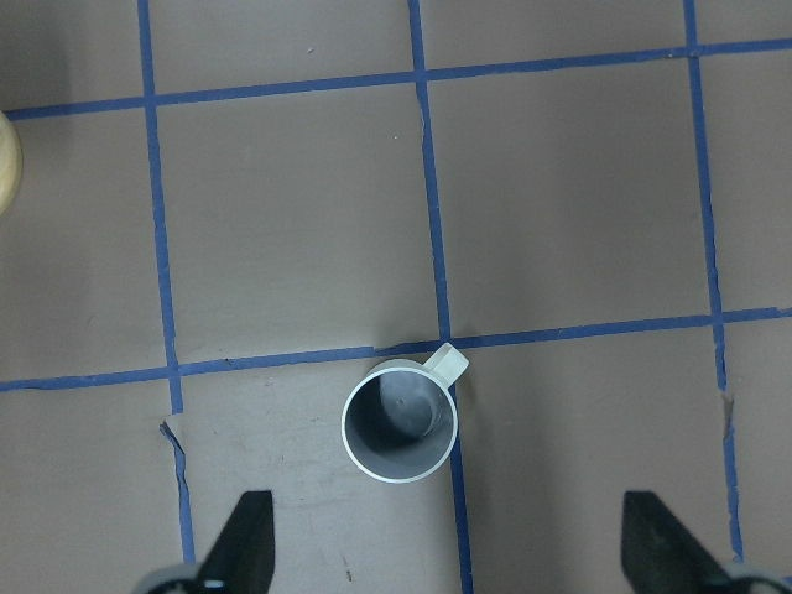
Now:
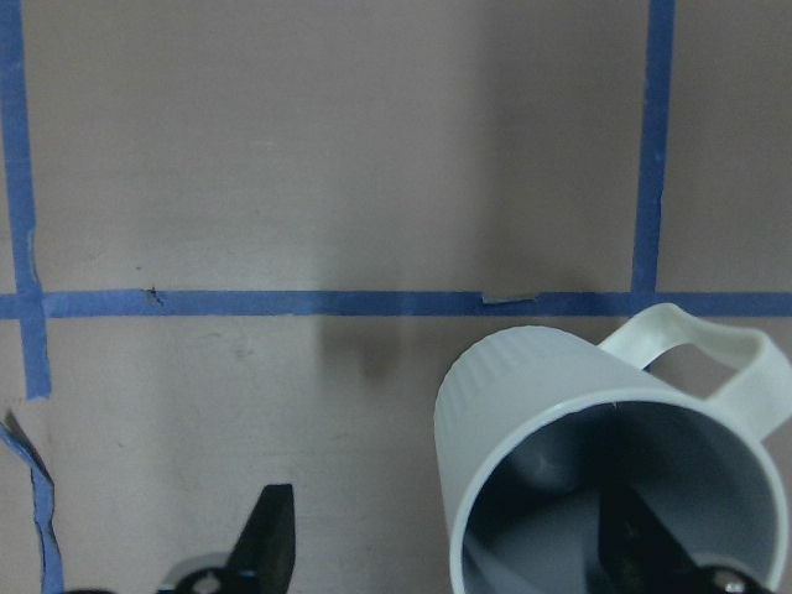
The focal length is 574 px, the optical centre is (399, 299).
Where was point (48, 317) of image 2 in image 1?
[182, 376]
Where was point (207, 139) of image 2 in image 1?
[247, 291]
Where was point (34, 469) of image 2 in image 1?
[175, 447]
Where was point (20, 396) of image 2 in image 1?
[169, 413]
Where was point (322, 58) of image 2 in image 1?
[293, 253]
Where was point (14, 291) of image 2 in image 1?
[166, 365]
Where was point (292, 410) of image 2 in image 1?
[292, 408]
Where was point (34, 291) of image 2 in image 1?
[174, 364]
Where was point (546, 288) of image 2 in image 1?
[401, 341]
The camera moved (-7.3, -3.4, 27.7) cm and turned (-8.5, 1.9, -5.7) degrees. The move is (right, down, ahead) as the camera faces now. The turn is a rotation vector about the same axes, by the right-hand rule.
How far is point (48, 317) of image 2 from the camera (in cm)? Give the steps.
Same point in image 1: (182, 376)
Lens distortion: small
Corrected for the turn = (182, 376) rotated by (8.5, -1.9, 5.7) degrees = (159, 268)
Shift in x = 159 - 48 = 111 px
Pixels from centre = 159 - 399 = -240 px
Depth = (focal length × move right - pixels from centre × move ahead) / shift = (574 × (-7.3) - (-240) × 27.7) / 111 = (-4190.2 - (-6648)) / 111 = 2457.8 / 111 = 22.1 cm
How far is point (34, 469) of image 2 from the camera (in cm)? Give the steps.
Same point in image 1: (175, 447)
Lens distortion: small
Corrected for the turn = (175, 447) rotated by (8.5, -1.9, 5.7) degrees = (149, 337)
Shift in y = 337 - 469 = -132 px
Pixels from centre = 337 - 299 = 38 px
Depth = (focal length × move down - pixels from centre × move ahead) / shift = (574 × (-3.4) - 38 × 27.7) / (-132) = (-1951.6 - 1052.6) / (-132) = -3004.2 / (-132) = 22.8 cm
